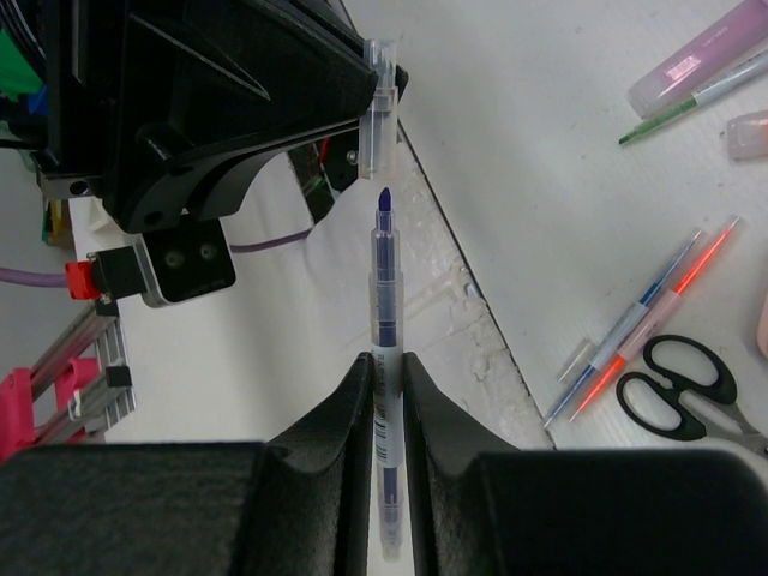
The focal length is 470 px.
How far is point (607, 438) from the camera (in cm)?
29.2
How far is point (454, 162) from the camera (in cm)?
37.3
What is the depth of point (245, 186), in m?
0.196
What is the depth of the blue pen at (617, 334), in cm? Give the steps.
Physical span ~ 15.2 cm
Edge pixels: (544, 426), (700, 233)
Span in pixels = sqrt((700 - 544)**2 + (426 - 233)**2) = 248 px
Depth = focal length * physical span / span in pixels = 470 * 15.2 / 248 = 28.8 cm
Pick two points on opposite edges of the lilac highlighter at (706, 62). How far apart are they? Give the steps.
Physical span ~ 2.4 cm
Edge pixels: (691, 42), (715, 73)
Span in pixels = sqrt((715 - 691)**2 + (73 - 42)**2) = 39 px
